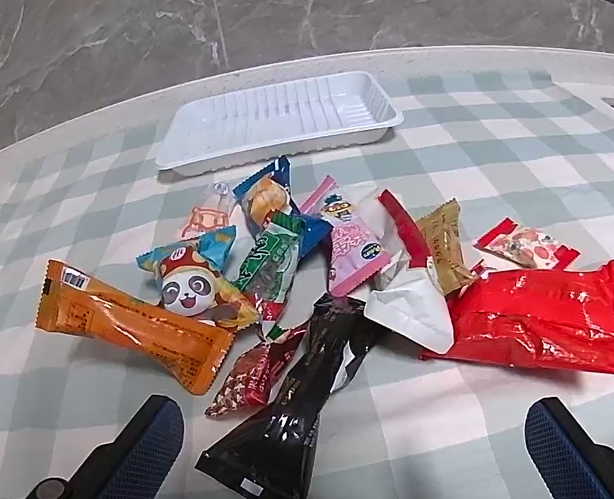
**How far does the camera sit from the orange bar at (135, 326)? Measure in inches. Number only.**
9.6

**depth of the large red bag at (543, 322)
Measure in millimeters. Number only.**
201

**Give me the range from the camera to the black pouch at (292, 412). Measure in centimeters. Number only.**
19.2

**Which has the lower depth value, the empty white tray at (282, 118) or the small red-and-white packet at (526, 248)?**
small red-and-white packet

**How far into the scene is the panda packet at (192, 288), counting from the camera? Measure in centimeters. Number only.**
26.6

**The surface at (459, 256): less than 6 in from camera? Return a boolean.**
False

